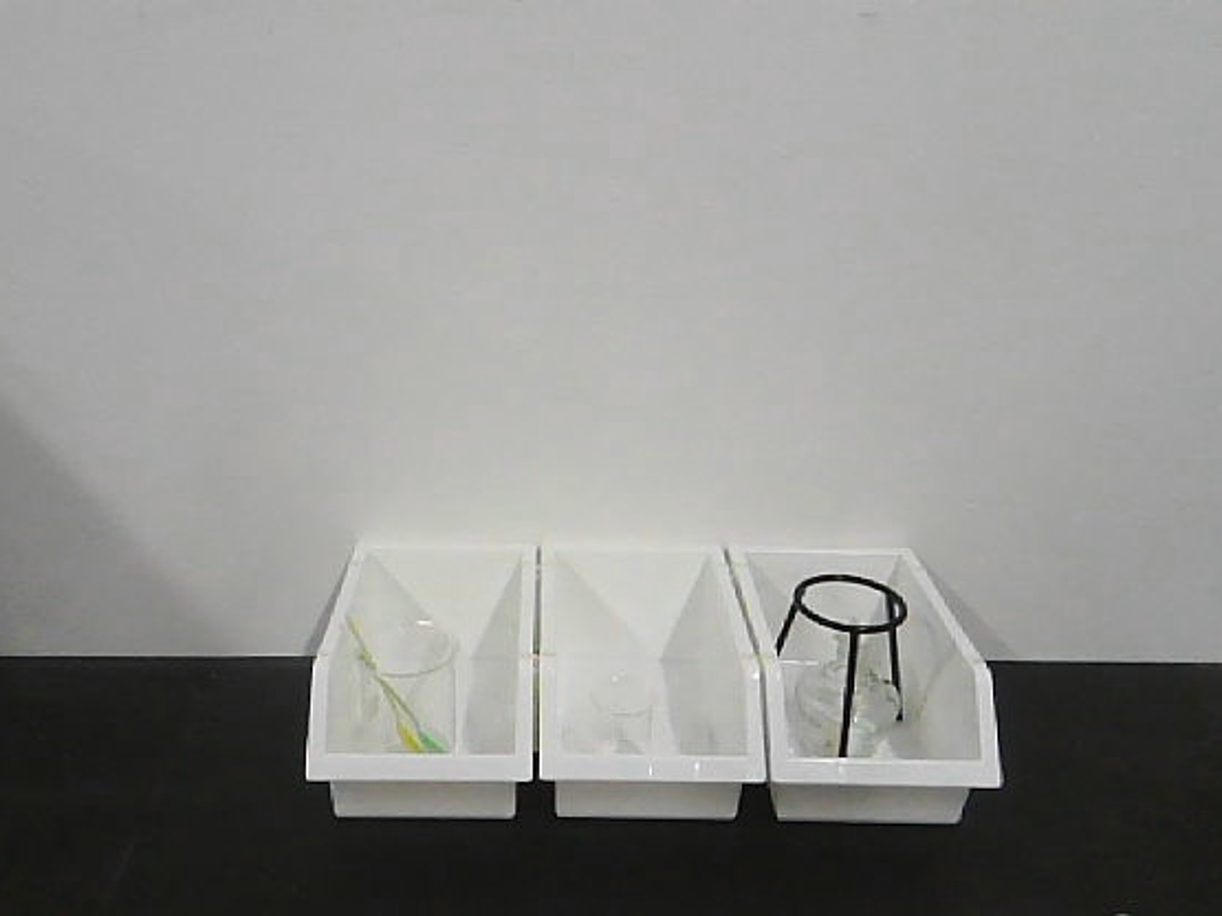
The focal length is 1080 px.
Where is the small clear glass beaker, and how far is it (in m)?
(619, 716), 0.867 m
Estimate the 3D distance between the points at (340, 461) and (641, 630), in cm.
29.4
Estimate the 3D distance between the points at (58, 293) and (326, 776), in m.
0.43
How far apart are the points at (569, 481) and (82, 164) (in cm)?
44.1
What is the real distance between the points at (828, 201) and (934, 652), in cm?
35.1
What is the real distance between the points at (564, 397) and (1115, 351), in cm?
43.3
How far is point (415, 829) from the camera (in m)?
0.77
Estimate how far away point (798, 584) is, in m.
0.91
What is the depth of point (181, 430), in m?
0.88
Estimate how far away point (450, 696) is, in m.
0.89
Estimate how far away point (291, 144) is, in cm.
79.2
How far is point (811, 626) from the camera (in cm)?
92.4
